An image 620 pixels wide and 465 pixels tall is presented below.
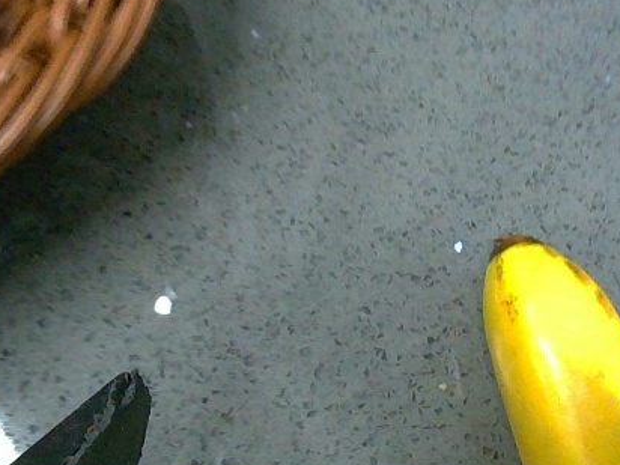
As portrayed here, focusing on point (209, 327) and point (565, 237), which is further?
point (565, 237)

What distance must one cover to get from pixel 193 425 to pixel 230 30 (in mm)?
144

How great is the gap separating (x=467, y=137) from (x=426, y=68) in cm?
3.3

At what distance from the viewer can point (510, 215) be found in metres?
0.21

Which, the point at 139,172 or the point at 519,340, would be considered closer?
the point at 519,340

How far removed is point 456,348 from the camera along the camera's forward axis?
7.46 inches

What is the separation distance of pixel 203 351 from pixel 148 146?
73 mm

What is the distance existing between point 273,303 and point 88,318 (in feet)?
0.18

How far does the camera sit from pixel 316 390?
179 millimetres

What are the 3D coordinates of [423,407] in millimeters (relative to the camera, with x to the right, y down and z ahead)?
(35, 53, 181)

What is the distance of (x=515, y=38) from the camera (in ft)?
0.81

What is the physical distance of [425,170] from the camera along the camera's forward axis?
214 mm

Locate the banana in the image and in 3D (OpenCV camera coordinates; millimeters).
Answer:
(578, 438), at (66, 51, 145)

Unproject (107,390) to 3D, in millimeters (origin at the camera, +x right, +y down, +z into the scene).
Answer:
(-32, 25, 94)

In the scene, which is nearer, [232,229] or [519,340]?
[519,340]

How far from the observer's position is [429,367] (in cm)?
18.6

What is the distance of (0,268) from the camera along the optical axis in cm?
18.3

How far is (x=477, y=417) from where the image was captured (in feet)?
0.59
